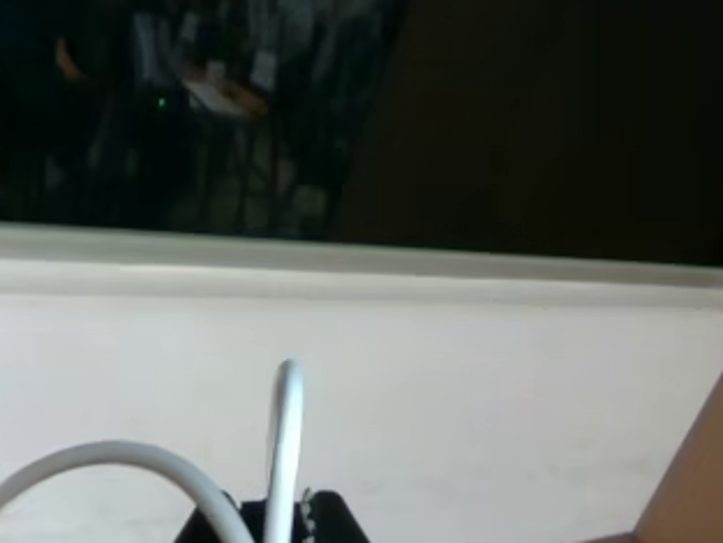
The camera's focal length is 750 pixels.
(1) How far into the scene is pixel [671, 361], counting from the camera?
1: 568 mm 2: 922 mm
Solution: 2
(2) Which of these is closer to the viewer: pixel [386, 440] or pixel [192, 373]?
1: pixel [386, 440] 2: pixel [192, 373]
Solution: 2
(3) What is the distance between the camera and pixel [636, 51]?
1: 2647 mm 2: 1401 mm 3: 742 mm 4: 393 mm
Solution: 3
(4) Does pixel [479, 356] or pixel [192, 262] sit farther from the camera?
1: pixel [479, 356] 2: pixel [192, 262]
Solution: 1
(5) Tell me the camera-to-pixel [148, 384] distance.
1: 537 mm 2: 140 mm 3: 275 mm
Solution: 1
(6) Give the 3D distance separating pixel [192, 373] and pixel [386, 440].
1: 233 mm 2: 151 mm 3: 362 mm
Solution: 1
